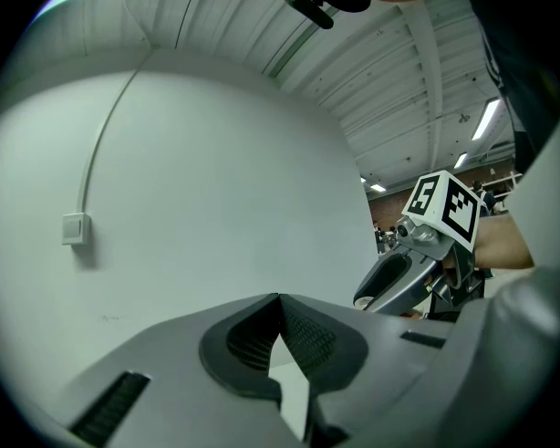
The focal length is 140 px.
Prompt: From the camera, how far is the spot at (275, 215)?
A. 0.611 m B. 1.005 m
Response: A

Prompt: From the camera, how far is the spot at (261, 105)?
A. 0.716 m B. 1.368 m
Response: A

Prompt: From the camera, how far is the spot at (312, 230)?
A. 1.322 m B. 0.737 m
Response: B

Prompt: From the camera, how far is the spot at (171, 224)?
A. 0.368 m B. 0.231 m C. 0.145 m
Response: A

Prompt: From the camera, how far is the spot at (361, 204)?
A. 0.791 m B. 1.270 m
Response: B

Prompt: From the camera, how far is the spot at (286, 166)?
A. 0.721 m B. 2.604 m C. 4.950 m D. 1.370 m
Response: A

